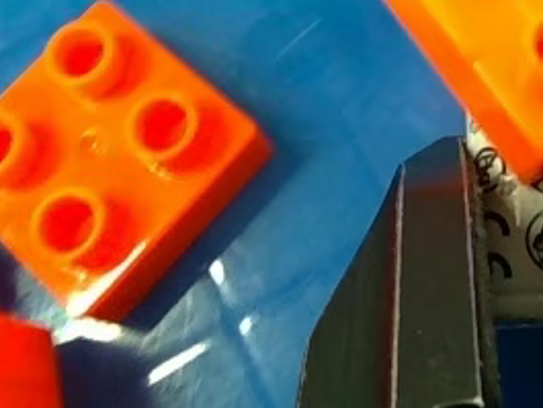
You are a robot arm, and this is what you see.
Pixel (158,341) sits 4.1 inches from the camera.
Pixel (376,76) lies at roughly 4.2 inches from the camera.
Straight-line distance, pixel (376,76) to pixel (179,267): 1.4 inches.
